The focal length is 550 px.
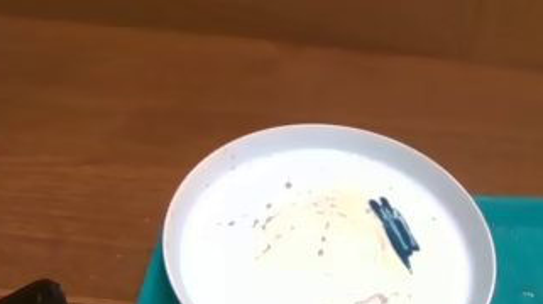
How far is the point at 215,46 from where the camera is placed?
0.589 metres

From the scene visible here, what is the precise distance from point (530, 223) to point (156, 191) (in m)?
0.255

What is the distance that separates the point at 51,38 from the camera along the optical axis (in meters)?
0.587

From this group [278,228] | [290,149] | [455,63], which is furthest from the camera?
[455,63]

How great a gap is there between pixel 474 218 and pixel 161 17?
0.436 meters

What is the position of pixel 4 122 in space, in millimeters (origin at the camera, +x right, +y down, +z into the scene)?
(-205, -24, 450)

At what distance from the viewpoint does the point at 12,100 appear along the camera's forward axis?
0.480m

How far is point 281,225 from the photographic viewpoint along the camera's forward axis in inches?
13.38

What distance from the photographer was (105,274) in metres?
0.323

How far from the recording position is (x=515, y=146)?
44.9cm

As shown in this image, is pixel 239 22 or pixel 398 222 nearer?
pixel 398 222

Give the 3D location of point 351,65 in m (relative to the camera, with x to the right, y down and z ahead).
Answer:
(0.085, -0.092, 0.570)

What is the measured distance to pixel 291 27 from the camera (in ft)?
1.983

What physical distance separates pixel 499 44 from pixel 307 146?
0.328m

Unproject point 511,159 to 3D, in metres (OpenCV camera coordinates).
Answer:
(0.197, 0.007, 0.432)

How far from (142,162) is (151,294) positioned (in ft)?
0.468

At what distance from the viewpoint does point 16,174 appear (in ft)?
1.304

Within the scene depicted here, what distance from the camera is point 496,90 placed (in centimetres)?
53.7

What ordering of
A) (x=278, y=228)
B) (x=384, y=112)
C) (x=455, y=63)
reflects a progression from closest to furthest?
1. (x=278, y=228)
2. (x=384, y=112)
3. (x=455, y=63)

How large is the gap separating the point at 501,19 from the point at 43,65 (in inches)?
18.31

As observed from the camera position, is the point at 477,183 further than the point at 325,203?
Yes

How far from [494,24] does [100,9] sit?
43.9 centimetres

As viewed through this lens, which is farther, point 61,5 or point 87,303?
point 61,5
